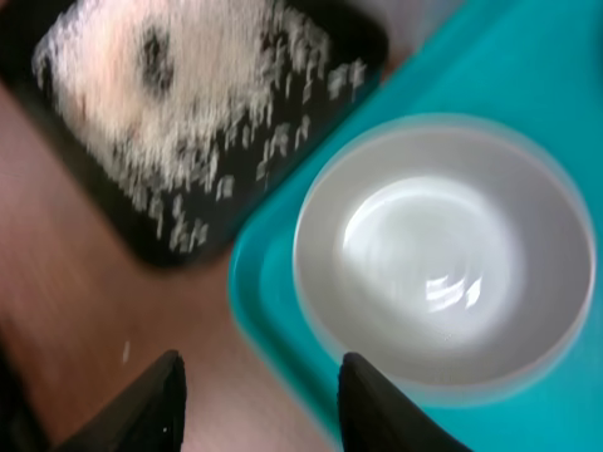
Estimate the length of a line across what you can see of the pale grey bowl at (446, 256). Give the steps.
Real size: about 12.7 cm
Edges: (294, 260), (596, 260)
Size in the image = 596 - 294 = 302 px
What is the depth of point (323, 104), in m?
0.256
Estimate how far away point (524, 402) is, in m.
0.191
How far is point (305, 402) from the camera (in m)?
0.212
